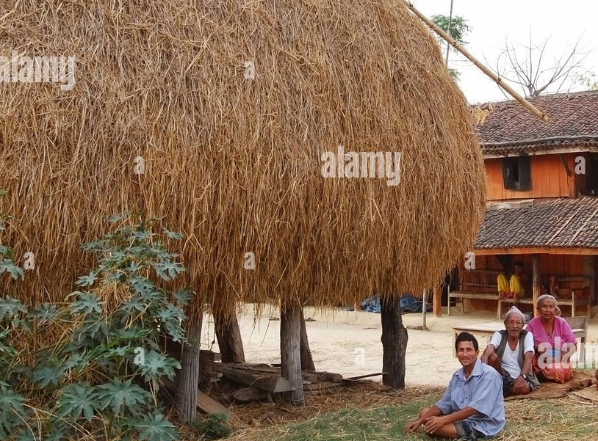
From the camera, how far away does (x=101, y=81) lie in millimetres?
6757

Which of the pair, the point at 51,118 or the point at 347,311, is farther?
the point at 347,311

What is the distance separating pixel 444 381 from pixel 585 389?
174 inches

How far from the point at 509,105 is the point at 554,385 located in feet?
52.6

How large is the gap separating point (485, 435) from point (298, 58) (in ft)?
11.3

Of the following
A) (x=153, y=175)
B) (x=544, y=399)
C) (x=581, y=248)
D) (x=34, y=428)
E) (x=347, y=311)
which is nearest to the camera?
(x=34, y=428)

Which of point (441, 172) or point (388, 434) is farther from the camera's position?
point (441, 172)

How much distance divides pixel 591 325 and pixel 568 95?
24.0 ft

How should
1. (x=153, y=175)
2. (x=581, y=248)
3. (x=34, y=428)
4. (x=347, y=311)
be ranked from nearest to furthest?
(x=34, y=428) < (x=153, y=175) < (x=581, y=248) < (x=347, y=311)

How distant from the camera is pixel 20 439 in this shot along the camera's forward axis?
5444 millimetres

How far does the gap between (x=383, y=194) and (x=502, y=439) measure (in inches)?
91.7

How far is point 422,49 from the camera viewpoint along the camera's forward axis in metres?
8.90

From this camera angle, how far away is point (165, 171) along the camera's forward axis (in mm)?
6735

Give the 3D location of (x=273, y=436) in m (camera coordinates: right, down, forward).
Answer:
(-0.20, 1.78, 7.34)

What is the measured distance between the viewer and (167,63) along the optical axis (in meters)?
7.00

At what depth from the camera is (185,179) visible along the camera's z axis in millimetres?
6801

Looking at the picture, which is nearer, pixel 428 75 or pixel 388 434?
pixel 388 434

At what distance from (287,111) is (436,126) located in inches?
75.8

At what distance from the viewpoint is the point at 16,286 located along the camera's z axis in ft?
21.5

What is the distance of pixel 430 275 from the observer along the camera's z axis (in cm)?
894

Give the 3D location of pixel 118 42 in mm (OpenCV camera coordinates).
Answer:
(-1390, -1375, 6940)

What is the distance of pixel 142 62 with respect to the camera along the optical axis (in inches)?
273

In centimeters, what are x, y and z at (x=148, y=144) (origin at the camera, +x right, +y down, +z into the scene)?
(-113, -57, 674)
